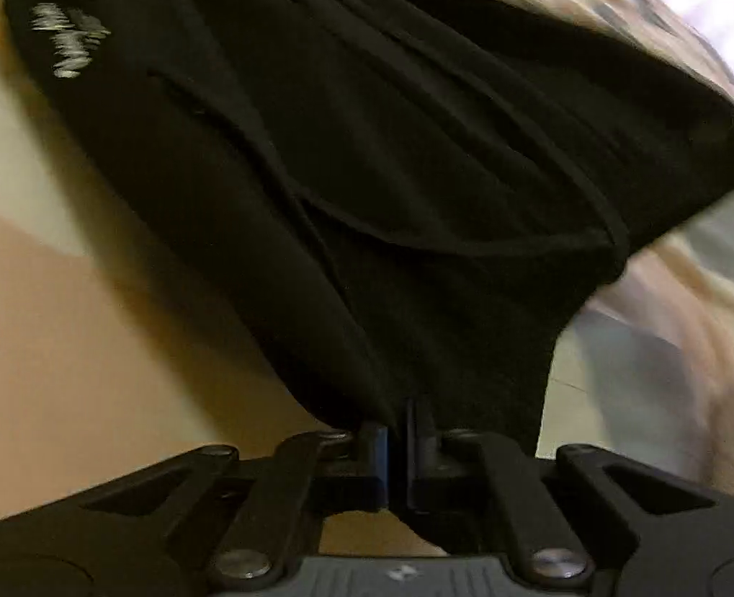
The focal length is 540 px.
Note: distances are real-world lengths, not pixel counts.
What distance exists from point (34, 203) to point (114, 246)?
0.045 m

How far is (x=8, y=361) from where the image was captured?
184 mm

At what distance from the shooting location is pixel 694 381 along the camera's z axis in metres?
0.393

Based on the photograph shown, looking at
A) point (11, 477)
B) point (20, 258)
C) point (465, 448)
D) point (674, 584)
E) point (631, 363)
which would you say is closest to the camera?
point (674, 584)

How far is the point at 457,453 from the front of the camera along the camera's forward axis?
0.108m

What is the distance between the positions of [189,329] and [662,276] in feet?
1.323

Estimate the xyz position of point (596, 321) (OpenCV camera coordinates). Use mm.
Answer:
(161, 17, 360)

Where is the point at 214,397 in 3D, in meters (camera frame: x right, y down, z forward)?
(-0.063, 0.041, 0.217)

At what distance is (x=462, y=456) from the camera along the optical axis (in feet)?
0.348

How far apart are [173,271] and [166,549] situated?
17.9cm

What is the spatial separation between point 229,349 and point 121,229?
0.073 metres

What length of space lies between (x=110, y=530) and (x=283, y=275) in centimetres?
10.5

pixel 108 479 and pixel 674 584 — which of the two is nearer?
pixel 674 584

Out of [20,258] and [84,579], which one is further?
[20,258]

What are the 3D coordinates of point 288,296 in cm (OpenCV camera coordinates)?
(-2.4, -0.1, 16.2)

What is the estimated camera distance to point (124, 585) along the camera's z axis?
0.183 ft

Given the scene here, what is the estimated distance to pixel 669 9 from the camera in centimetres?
97.5

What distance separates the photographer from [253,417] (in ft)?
0.721

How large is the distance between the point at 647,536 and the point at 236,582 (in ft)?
0.180

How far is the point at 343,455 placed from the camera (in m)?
0.111

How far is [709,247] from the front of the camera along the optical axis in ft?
1.529

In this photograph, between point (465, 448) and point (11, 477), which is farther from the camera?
point (11, 477)

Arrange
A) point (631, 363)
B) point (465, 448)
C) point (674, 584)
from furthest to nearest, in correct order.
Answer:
1. point (631, 363)
2. point (465, 448)
3. point (674, 584)
